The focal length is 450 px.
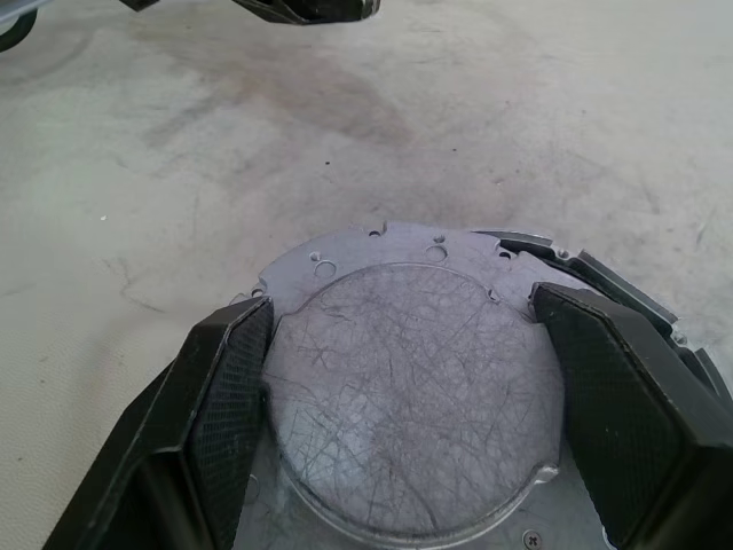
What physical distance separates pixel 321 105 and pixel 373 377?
0.119 m

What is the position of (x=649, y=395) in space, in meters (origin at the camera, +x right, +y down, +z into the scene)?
(0.040, 0.017, 0.061)

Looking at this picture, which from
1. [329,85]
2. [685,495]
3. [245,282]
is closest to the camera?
[685,495]

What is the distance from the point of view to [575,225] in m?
0.137

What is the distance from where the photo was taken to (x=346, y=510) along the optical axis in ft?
0.248

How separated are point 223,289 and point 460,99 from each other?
0.116m

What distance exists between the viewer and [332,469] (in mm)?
79

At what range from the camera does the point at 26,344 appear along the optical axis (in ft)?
0.374

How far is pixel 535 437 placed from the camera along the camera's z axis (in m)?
0.081

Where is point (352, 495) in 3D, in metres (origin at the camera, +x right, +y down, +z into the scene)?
(-0.001, 0.038, 0.076)

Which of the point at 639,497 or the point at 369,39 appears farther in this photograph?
the point at 369,39

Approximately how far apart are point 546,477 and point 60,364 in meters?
0.113

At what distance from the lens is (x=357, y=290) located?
101 millimetres

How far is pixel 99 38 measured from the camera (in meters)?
0.195

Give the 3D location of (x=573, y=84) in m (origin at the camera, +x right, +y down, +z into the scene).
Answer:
(0.085, -0.076, 0.179)

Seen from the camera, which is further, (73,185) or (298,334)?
(73,185)

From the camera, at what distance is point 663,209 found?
142 mm

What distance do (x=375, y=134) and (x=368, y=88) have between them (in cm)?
2.8

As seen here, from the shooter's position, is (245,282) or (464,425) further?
(245,282)

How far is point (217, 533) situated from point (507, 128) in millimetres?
153

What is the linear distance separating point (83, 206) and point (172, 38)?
3.91 inches

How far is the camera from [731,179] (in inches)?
5.95

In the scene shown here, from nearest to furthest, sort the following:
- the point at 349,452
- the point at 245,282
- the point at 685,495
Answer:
the point at 685,495 < the point at 349,452 < the point at 245,282
